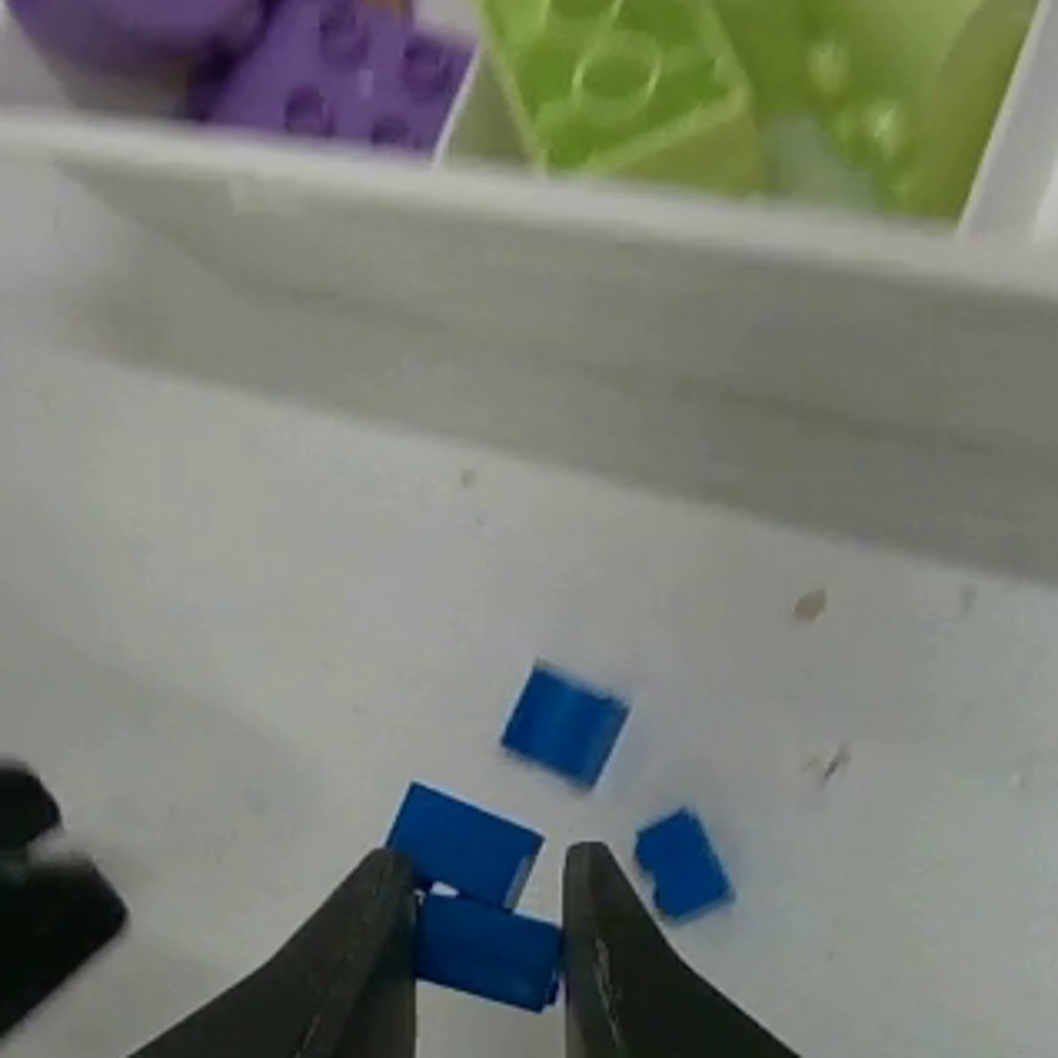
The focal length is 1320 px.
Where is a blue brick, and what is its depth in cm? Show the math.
Location: (460, 846)
Opposite edges: (394, 821), (526, 876)
Span in the image = √((526 − 394)² + (876 − 821)²) = 143 px
Physical span ≈ 1.6 cm
Distance from the camera = focal length × physical span ÷ span in the image = 1320 × 1.6 ÷ 143 = 14.8 cm
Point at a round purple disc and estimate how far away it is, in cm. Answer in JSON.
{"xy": [144, 11], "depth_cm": 21.7}
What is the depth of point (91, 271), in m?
0.30
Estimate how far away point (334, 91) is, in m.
0.23
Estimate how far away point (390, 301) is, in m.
0.25
